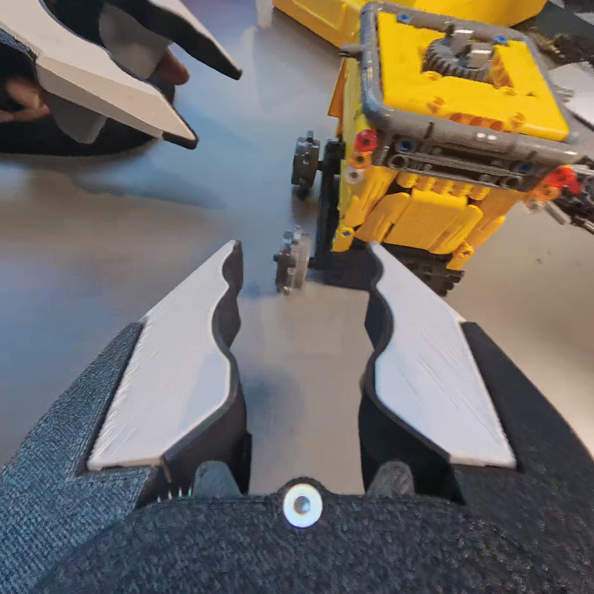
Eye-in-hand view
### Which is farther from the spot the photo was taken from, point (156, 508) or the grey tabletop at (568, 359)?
The grey tabletop at (568, 359).

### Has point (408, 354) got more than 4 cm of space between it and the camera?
Yes.

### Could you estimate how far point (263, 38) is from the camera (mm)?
About 348 mm.

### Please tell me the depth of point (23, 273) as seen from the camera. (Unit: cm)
About 20.7 cm.

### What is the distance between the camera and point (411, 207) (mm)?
About 153 mm.

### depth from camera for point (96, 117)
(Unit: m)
About 0.169 m.

